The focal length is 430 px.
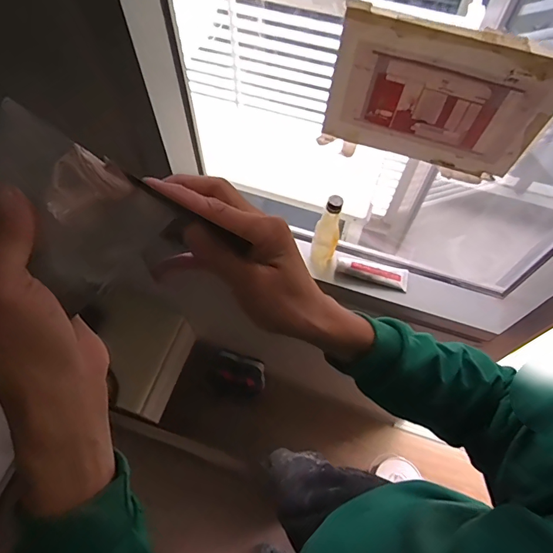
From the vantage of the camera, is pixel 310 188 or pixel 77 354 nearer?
pixel 77 354

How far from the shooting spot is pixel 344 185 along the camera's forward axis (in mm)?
2235

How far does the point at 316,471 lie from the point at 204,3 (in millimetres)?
1675

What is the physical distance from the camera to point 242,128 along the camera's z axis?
210.8cm

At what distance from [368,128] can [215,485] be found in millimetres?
1272

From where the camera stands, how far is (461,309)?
94.1 cm

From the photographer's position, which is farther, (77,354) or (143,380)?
(143,380)

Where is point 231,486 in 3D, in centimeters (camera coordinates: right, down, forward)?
(-15.3, 71.3, 145.0)

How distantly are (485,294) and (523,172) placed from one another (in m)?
1.893

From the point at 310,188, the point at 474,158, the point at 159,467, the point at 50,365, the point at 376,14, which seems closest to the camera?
the point at 50,365

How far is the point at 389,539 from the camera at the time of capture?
40.9 cm

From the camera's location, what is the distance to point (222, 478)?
1456 millimetres

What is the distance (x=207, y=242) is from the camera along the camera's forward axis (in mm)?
279

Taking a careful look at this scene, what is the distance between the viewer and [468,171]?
687 millimetres

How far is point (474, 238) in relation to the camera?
6.291 ft

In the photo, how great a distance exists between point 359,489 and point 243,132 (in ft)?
6.022

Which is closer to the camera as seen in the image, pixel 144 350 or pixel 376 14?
pixel 376 14

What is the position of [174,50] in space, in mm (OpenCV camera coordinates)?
(-163, -360, 680)

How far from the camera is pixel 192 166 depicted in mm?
876

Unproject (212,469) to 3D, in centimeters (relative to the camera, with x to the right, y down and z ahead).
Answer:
(-22.0, 66.1, 146.0)

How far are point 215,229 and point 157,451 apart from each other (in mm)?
1373

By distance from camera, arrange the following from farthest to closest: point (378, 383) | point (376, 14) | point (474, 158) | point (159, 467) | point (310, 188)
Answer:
point (310, 188) → point (159, 467) → point (474, 158) → point (376, 14) → point (378, 383)

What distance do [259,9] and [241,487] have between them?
170.1 cm
